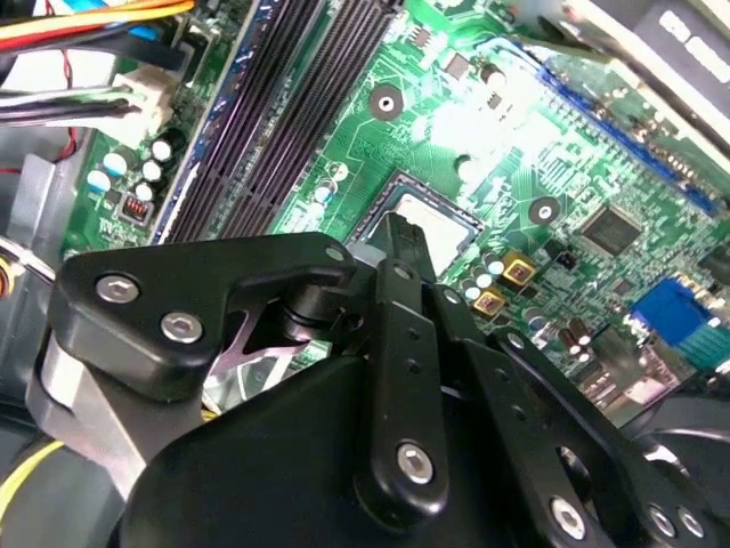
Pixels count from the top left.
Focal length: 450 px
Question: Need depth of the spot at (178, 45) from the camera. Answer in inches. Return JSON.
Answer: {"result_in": 4.9}

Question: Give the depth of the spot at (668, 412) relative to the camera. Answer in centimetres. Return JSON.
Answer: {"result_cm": 15.8}

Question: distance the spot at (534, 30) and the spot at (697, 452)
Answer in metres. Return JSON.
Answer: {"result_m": 0.146}

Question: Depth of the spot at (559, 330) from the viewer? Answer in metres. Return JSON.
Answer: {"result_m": 0.209}

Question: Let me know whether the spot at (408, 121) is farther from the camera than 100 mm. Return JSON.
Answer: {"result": true}

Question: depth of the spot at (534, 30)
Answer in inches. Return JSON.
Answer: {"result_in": 4.8}

